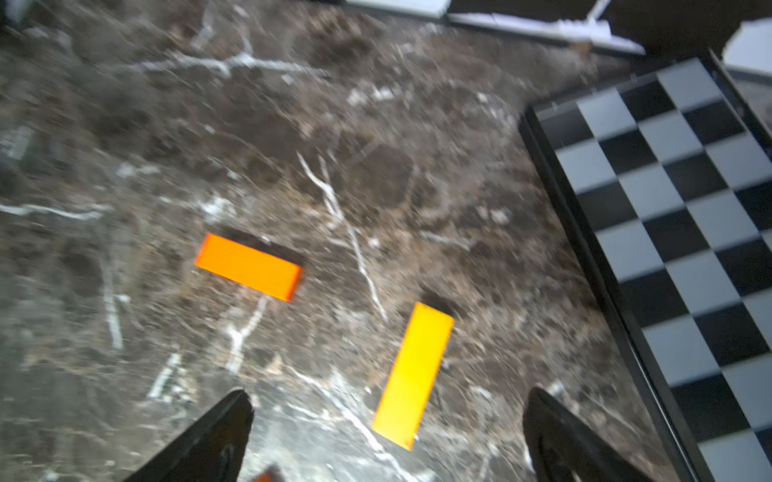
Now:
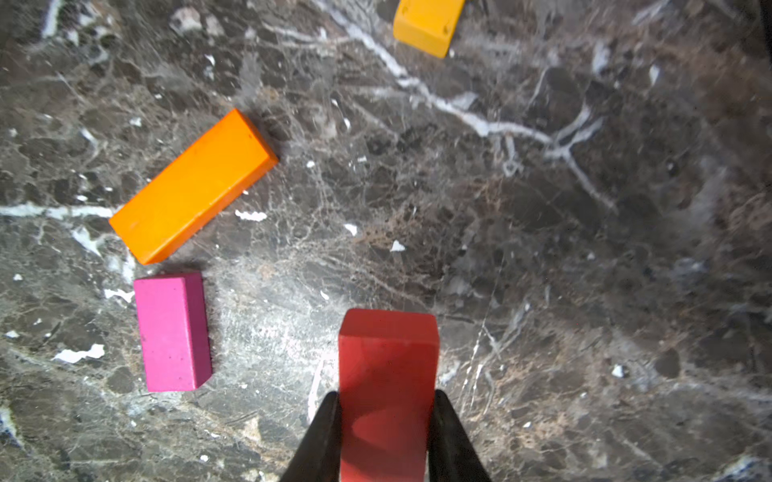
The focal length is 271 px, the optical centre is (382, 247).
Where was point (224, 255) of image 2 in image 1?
out of view
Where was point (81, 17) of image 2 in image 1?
[175, 387]
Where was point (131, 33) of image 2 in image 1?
[202, 400]
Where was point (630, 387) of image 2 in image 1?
out of view
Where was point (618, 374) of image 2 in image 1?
out of view
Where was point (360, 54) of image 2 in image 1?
[350, 431]
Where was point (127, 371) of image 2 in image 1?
out of view
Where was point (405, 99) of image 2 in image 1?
[381, 469]
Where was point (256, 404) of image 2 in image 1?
out of view
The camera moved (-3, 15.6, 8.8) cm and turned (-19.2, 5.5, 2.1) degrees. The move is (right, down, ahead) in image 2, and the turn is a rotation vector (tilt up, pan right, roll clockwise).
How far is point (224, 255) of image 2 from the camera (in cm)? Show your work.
Match in image 1: out of view, so can't triangulate
Estimated depth ≈ 15.9 cm
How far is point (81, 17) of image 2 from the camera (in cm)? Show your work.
Match in image 1: (175, 387)
Lens distortion: small, but non-square pixels can throw off triangulation
Estimated depth ≈ 14.7 cm
